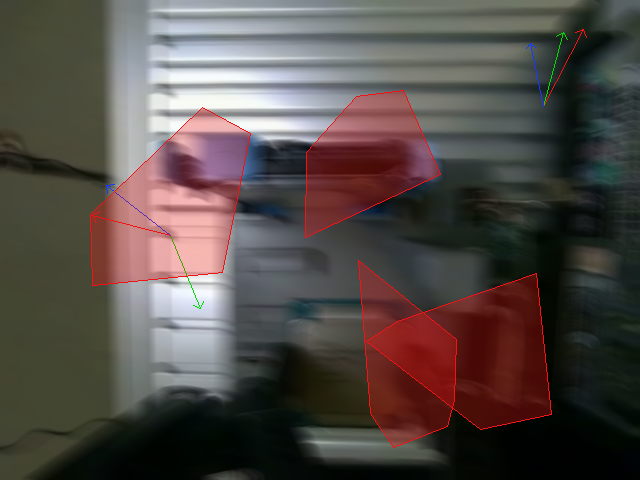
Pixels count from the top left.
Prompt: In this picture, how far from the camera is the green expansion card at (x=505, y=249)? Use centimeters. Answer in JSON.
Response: {"estimate_cm": 25.4}

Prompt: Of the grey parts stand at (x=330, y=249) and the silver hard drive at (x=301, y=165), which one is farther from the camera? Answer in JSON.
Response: {"estimate": "grey parts stand"}

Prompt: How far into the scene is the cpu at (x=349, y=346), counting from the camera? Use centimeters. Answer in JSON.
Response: {"estimate_cm": 13.8}

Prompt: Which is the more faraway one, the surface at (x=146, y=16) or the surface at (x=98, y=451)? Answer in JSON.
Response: {"estimate": "surface at (x=146, y=16)"}

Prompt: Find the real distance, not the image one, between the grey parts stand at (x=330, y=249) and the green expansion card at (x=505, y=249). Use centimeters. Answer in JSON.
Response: {"estimate_cm": 12.9}

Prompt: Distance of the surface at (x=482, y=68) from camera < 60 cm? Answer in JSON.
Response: {"estimate": true}

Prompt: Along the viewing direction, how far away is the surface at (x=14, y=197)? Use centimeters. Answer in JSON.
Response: {"estimate_cm": 119.2}

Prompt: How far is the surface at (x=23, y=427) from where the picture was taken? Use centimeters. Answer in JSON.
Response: {"estimate_cm": 123.4}

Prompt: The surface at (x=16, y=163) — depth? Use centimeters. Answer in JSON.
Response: {"estimate_cm": 51.2}

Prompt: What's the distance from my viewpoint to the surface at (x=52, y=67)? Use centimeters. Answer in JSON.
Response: {"estimate_cm": 117.6}

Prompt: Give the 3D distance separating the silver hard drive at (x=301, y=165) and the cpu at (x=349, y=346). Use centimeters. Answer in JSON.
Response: {"estimate_cm": 7.9}

